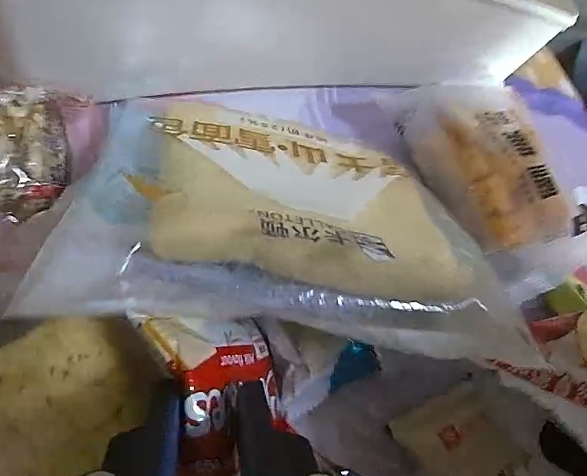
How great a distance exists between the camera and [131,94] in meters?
0.196

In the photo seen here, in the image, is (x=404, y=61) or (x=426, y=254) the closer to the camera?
(x=426, y=254)

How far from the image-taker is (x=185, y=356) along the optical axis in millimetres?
113

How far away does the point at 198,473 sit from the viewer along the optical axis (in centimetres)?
10.1

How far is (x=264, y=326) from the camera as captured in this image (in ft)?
0.462

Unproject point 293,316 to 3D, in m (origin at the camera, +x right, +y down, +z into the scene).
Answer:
(0.000, 0.022, 0.133)

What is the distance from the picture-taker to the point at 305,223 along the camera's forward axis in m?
0.148

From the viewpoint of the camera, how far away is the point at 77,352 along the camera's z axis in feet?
0.404

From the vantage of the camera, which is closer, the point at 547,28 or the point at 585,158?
the point at 547,28

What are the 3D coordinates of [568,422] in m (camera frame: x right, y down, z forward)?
(0.089, 0.054, 0.121)

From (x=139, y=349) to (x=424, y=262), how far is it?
96 mm

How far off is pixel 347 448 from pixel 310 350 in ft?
0.163

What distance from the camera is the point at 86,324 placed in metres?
0.127

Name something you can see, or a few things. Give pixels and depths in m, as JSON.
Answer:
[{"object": "bread pack", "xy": [280, 218], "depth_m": 0.145}, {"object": "white bin", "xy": [242, 11], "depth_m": 0.167}]

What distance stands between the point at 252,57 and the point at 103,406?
0.155 m

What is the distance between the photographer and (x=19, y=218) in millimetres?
155

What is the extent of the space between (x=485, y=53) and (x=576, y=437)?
0.671 feet
